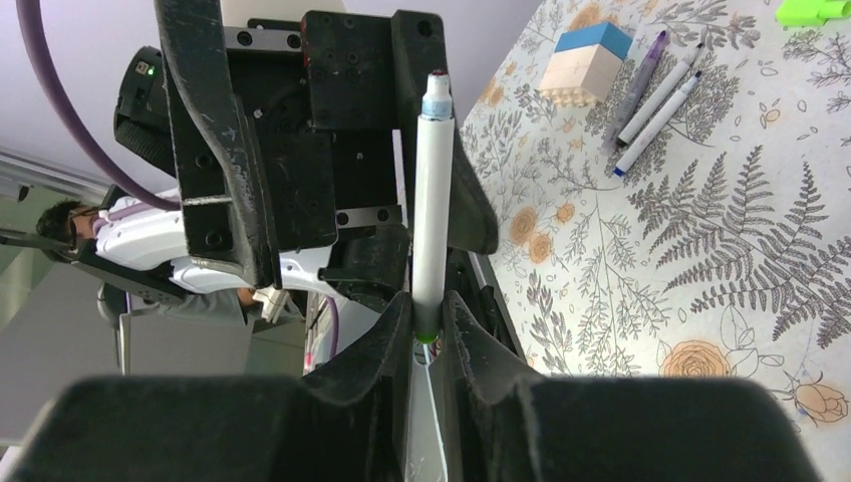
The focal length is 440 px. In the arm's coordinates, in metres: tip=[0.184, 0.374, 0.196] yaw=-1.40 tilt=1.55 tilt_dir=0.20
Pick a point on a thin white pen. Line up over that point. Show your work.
Thin white pen: pixel (674, 102)
Spot straight below the gripper: (732, 395)
Gap right in the image ≈ 0.048 m (measured parallel to the ground, though from here the point appears left of the landing spot)
Gap up in the image ≈ 0.195 m
Image right, in the arm's axes = (cos(yaw), sin(yaw)) = (cos(-1.40), sin(-1.40)) = (0.170, -0.985)
Image up, in the arm's axes = (-sin(yaw), cos(yaw)) = (0.985, 0.170)
Move = gap right × image right + gap up × image up = 0.048 × (0.170, -0.985) + 0.195 × (0.985, 0.170) = (0.200, -0.014) m
New position = tip + move = (0.184, 0.374) + (0.200, -0.014) = (0.384, 0.360) m
Length of the move = √(0.200² + (-0.014)²) = 0.200 m
Lined up to begin with (within 0.02 m)? 0.200 ≥ 0.02, so no
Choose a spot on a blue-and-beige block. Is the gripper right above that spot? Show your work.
Blue-and-beige block: pixel (592, 49)
Spot straight below the gripper: (732, 395)
Gap right in the image ≈ 0.023 m (measured parallel to the ground, though from here the point appears left of the landing spot)
Gap up in the image ≈ 0.282 m
Image right, in the arm's axes = (cos(yaw), sin(yaw)) = (cos(-1.40), sin(-1.40)) = (0.170, -0.985)
Image up, in the arm's axes = (-sin(yaw), cos(yaw)) = (0.985, 0.170)
Move = gap right × image right + gap up × image up = 0.023 × (0.170, -0.985) + 0.282 × (0.985, 0.170) = (0.282, 0.025) m
New position = tip + move = (0.184, 0.374) + (0.282, 0.025) = (0.466, 0.399) m
Length of the move = √(0.282² + 0.025²) = 0.283 m
Lined up (within 0.02 m)? 0.283 ≥ 0.02, so no
